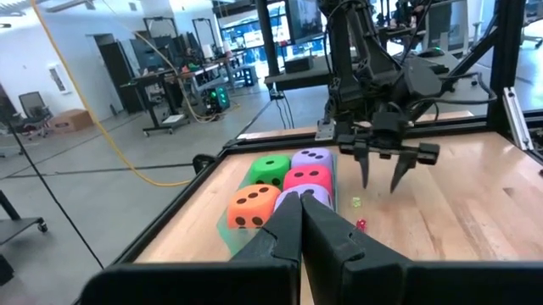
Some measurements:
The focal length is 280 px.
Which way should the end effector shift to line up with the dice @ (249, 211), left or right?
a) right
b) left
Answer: b
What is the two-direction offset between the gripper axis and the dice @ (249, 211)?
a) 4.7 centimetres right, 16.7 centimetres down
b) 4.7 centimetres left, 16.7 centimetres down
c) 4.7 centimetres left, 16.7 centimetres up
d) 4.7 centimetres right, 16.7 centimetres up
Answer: b
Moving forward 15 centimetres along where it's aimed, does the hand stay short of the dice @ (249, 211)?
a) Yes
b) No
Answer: a
